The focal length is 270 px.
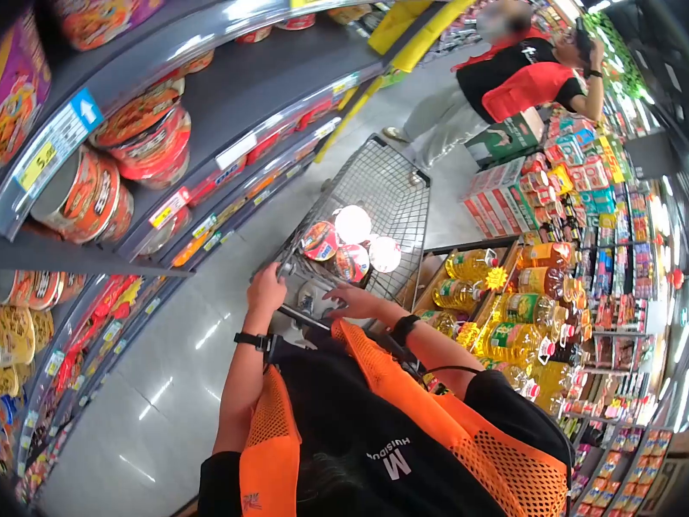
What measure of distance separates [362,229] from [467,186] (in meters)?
1.515

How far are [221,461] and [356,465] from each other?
9.41 inches

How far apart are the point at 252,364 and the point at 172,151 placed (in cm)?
40.5

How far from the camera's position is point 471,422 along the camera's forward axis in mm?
231

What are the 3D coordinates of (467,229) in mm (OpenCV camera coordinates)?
(988, -232, 1958)

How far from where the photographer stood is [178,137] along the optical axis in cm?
31.8

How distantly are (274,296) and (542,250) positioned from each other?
114.1cm

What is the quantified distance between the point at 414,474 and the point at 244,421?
0.315 m

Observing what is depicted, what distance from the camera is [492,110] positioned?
1054 mm

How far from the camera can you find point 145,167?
0.300 meters

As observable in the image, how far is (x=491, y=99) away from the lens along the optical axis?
0.961m

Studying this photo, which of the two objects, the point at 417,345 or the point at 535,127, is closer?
the point at 417,345

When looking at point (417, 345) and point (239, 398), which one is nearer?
point (239, 398)

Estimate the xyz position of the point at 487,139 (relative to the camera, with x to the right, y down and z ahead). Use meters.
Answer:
(1.291, -1.066, 1.957)

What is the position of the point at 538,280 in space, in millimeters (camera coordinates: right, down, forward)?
(804, 90, 879)

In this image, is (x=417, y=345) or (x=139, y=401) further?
(x=139, y=401)

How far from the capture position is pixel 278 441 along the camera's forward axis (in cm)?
27.2

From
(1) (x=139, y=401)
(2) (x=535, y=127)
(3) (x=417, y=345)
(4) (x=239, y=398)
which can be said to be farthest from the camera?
(2) (x=535, y=127)

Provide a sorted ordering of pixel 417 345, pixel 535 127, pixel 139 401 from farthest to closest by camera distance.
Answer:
pixel 535 127 > pixel 139 401 > pixel 417 345

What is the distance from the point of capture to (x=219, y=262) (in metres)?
1.251

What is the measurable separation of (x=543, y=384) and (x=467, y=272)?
81.1cm

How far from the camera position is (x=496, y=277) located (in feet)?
3.480

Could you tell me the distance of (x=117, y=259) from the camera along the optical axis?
14.10 inches
